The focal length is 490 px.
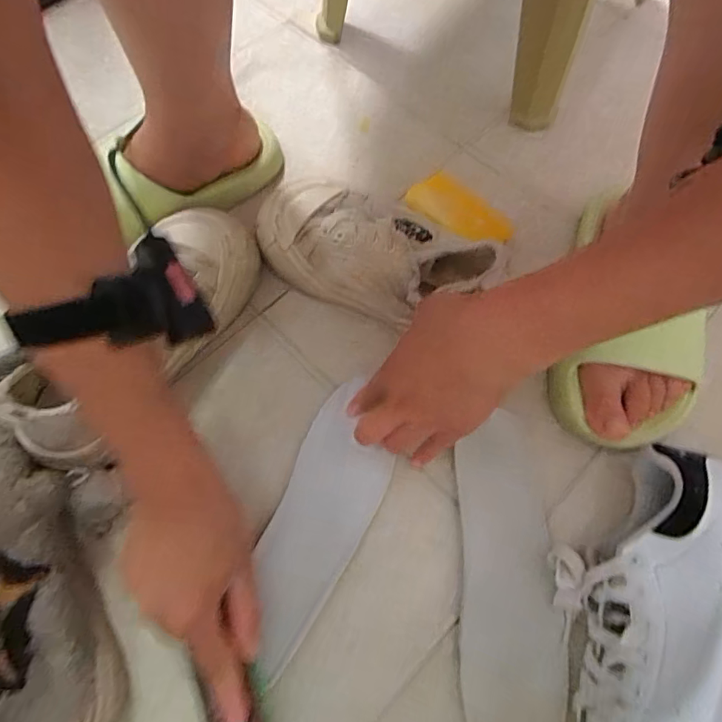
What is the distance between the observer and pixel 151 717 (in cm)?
33.9

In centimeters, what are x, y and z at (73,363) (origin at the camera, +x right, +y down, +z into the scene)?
(-15.0, 0.1, 25.4)

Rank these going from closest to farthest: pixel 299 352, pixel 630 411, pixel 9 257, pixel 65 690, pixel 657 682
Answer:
pixel 9 257 < pixel 657 682 < pixel 65 690 < pixel 630 411 < pixel 299 352

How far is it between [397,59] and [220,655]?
25.19 inches

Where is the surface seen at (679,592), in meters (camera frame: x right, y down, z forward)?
(0.194, 0.141, 0.296)

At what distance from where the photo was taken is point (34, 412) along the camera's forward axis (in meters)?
0.320

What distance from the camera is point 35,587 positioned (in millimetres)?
308

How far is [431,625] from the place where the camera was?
1.157 feet

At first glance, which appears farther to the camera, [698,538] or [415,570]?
[415,570]

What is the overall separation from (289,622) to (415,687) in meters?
0.099

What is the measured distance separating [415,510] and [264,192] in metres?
0.353

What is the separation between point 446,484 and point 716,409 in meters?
0.246

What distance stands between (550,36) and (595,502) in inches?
16.64

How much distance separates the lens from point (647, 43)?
2.015ft

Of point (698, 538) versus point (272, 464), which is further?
point (272, 464)

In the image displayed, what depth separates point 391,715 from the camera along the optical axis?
1.093 feet

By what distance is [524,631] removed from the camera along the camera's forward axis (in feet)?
1.117

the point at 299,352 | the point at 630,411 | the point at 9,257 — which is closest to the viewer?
the point at 9,257

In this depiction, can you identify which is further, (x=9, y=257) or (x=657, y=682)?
(x=657, y=682)

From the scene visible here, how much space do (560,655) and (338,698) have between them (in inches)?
6.21

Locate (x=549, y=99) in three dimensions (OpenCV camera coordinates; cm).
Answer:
(19.6, -27.3, 50.5)

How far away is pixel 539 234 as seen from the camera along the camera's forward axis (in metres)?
0.487

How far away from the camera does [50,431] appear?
35.2cm
